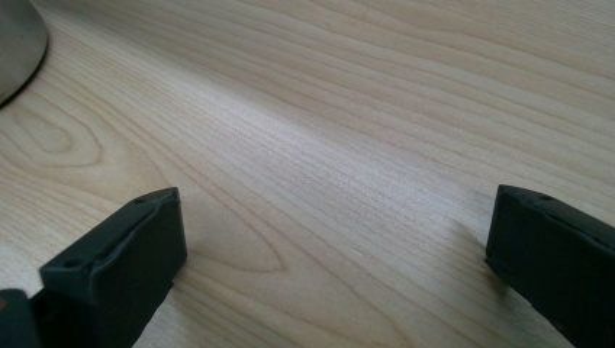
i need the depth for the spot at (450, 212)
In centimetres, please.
11.3 centimetres

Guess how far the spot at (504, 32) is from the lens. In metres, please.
0.155 metres

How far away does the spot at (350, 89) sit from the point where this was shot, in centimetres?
13.8 centimetres

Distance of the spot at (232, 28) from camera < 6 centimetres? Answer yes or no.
No

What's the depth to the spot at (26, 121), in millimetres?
129 millimetres

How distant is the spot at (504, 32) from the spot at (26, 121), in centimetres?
22.0 centimetres

